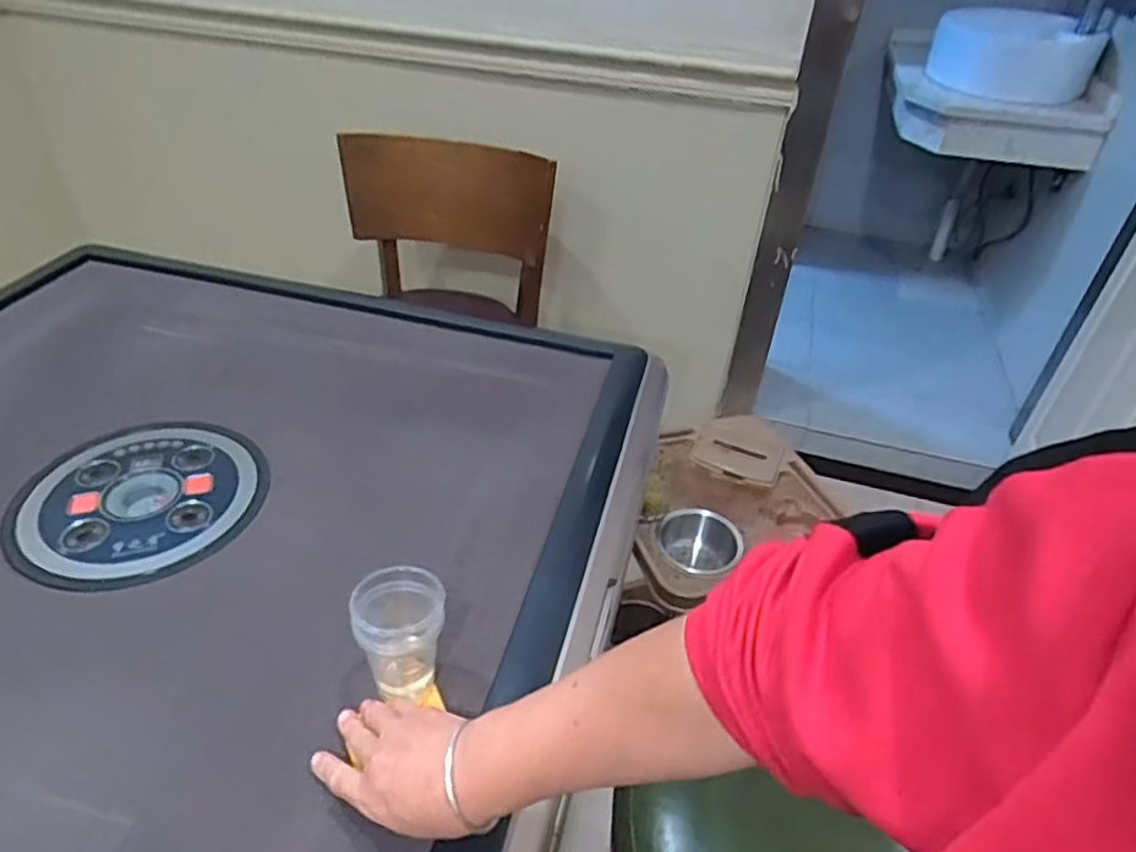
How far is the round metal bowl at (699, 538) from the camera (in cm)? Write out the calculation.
Edge pixels: (656, 541), (744, 541)
Physical span ≈ 14.0 cm
Span in pixels = 744 − 656 = 88 px
Focal length ≈ 740 px
Depth = focal length × physical span ÷ span in pixels = 740 × 14.0 ÷ 88 = 117.7 cm
